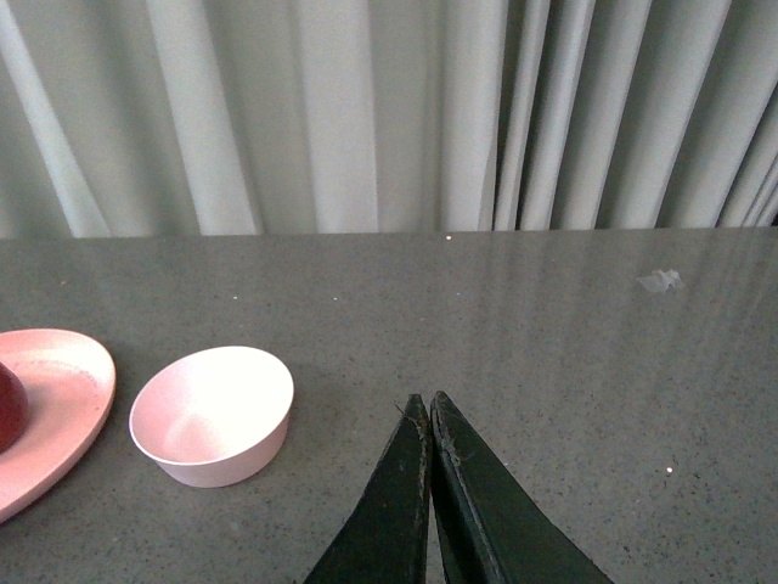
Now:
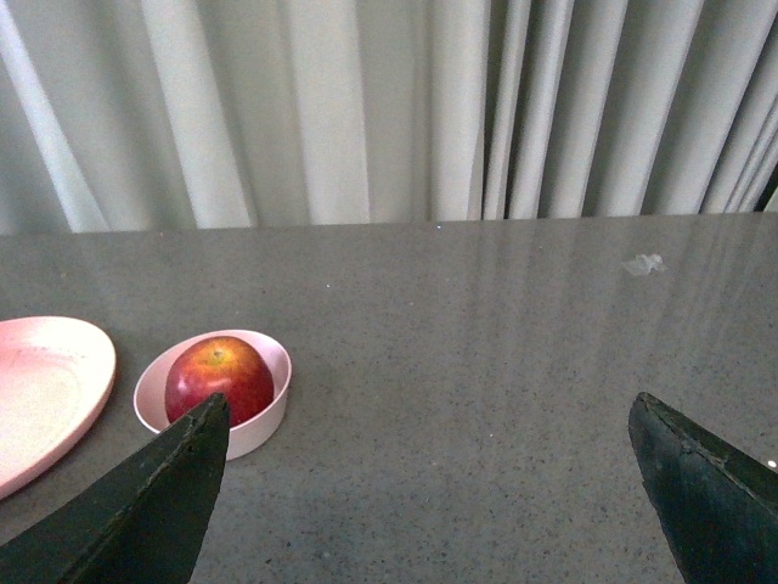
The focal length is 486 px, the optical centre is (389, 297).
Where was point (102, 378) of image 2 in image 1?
[101, 396]
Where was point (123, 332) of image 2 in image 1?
[124, 345]
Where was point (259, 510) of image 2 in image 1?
[263, 544]
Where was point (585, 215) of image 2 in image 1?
[599, 227]
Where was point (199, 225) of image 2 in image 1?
[203, 232]
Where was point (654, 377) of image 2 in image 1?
[675, 403]
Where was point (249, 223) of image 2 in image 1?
[254, 230]
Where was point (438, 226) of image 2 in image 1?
[447, 237]
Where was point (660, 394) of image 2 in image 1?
[682, 422]
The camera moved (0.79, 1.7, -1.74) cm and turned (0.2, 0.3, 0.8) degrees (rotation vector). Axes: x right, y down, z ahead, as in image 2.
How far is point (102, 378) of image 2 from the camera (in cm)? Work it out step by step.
Match in image 1: (101, 396)
Lens distortion: small
Without the rotation = (101, 396) rotated by (-0.2, -0.3, -0.8) degrees = (99, 402)
Parallax in y = 402 - 378 = 24 px
Pixels from centre = 402 - 297 = 105 px
Depth = (focal length * move down - pixels from centre * move ahead) / parallax = (486 * 1.7 - 105 * (-1.74)) / 24 = (826.2 - (-182.7)) / 24 = 1008.9 / 24 = 42.0 cm
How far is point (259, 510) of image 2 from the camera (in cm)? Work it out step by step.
Match in image 1: (263, 544)
Lens distortion: small
Without the rotation = (263, 544) rotated by (-0.2, -0.3, -0.8) degrees = (264, 548)
Parallax in y = 548 - 510 = 38 px
Pixels from centre = 548 - 297 = 251 px
Depth = (focal length * move down - pixels from centre * move ahead) / parallax = (486 * 1.7 - 251 * (-1.74)) / 38 = (826.2 - (-436.74)) / 38 = 1262.94 / 38 = 33.2 cm
